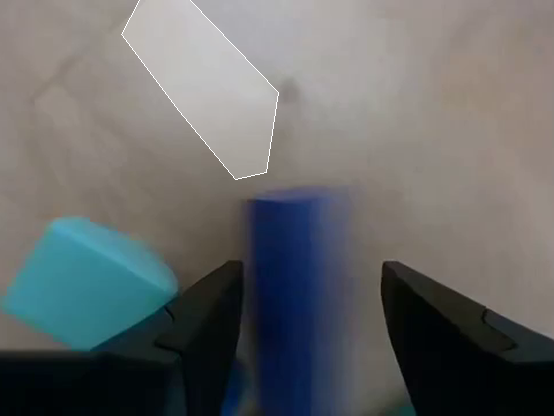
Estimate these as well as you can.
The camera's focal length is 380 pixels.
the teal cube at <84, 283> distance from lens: 97 mm
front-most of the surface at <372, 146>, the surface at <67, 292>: the surface at <67, 292>
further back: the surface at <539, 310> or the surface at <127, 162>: the surface at <539, 310>
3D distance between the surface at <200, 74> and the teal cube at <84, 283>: 66 mm
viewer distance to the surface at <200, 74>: 109 mm
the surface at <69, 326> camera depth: 97 mm
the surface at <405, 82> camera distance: 115 mm
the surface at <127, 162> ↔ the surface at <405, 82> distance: 88 mm
